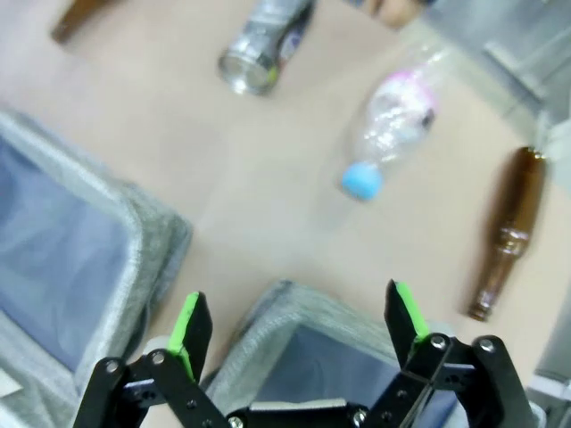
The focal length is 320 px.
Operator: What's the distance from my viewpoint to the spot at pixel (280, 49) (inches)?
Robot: Maybe 10.3 in.
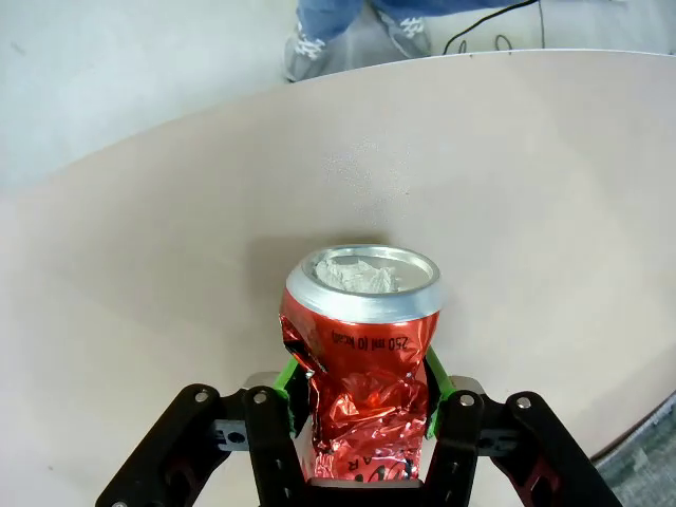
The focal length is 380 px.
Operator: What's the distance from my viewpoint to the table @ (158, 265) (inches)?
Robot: Maybe 5.5 in.
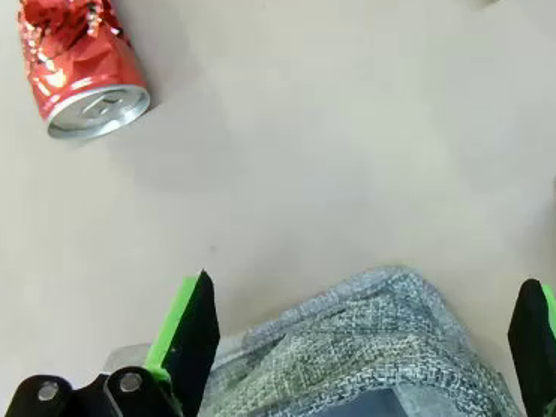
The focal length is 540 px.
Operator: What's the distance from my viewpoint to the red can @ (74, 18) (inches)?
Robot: Maybe 9.1 in.
